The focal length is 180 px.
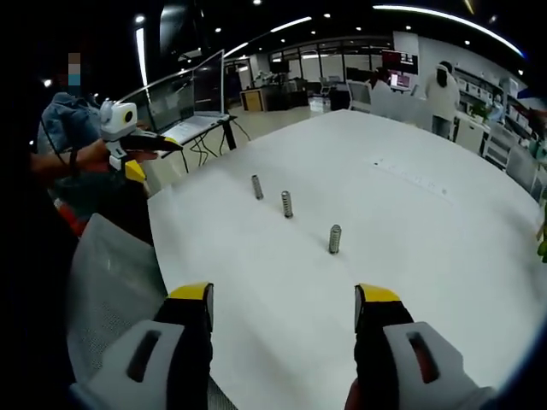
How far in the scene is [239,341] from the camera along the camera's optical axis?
19.0 centimetres

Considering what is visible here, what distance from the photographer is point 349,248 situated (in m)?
0.28

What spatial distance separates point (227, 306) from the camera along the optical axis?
23.2 centimetres

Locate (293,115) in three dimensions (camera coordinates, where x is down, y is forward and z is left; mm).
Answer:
(-2202, 3882, -308)

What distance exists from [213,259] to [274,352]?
192mm

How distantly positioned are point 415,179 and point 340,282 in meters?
0.36

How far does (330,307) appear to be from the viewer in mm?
211

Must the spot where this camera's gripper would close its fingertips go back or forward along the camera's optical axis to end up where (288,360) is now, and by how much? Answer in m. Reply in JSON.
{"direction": "forward", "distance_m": 0.038}

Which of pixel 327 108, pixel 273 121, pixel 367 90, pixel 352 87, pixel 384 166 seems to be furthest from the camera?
pixel 327 108

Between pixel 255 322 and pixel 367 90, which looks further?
pixel 367 90

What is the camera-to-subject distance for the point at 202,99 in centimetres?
59.5

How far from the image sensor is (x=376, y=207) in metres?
0.33

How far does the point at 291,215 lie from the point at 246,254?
0.12 meters

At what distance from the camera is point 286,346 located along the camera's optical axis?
180 mm

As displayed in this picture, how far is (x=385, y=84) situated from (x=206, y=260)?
2.44m

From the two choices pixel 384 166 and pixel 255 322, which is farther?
pixel 384 166

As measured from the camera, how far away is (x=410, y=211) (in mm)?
307

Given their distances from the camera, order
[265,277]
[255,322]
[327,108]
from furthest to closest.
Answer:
[327,108], [265,277], [255,322]

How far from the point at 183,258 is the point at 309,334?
0.27m

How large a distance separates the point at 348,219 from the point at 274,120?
400.5 cm

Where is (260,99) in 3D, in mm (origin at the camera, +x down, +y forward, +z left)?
(-3087, 4430, 574)

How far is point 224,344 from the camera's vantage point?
18.6 cm

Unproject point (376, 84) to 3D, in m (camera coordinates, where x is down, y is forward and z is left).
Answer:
(-1.501, 1.584, -1.162)

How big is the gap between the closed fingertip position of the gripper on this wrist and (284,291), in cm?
12.8

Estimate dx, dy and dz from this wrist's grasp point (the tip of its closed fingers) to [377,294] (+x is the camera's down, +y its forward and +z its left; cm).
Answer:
(-1.4, -4.2, -5.0)

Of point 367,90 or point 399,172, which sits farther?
point 367,90

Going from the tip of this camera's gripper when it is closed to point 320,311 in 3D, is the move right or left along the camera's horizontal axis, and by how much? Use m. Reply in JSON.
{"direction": "right", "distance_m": 0.050}
